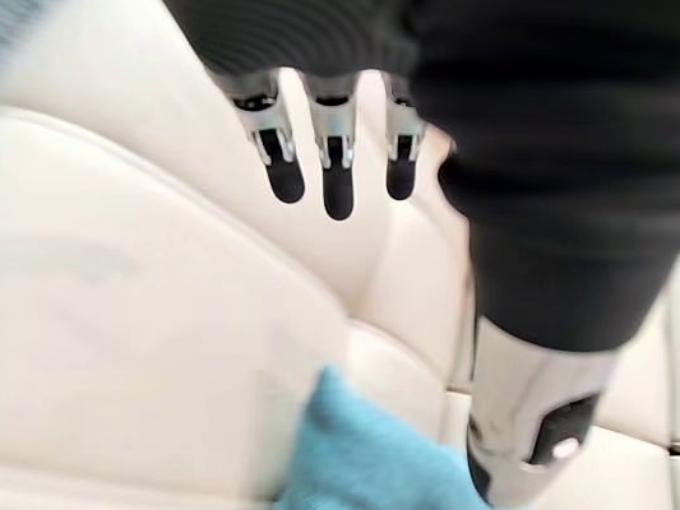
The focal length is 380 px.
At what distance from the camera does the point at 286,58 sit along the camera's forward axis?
75 mm

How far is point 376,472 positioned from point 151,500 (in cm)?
14.0

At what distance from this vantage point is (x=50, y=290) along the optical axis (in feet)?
0.72

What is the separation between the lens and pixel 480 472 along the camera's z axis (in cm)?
8.5

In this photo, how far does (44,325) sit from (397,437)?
21.5cm

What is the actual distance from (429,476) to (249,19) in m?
0.28

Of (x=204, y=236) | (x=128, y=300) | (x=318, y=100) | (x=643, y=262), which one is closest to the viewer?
(x=643, y=262)

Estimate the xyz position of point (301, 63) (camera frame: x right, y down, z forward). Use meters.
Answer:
(-0.007, -0.036, 0.076)

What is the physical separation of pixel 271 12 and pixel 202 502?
304 mm

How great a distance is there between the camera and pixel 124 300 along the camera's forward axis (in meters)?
0.25

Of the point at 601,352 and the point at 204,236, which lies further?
the point at 204,236

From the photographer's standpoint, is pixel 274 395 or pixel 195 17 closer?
pixel 195 17

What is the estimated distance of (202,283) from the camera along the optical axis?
29.1 cm

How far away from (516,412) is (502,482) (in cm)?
2.5

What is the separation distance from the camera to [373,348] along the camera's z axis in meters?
0.49

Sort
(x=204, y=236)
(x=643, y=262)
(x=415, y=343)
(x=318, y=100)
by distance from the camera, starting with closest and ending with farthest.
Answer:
(x=643, y=262), (x=318, y=100), (x=204, y=236), (x=415, y=343)

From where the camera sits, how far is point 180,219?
0.939ft

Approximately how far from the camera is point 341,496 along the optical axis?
233 millimetres

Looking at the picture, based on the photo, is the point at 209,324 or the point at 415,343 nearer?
the point at 209,324

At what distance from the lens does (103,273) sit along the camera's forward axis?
24.2 centimetres

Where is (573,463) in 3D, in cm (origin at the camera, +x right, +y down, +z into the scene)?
(41.0, 36.6, 62.7)

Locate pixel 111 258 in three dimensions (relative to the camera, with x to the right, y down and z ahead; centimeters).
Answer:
(-13.5, 0.3, 24.7)
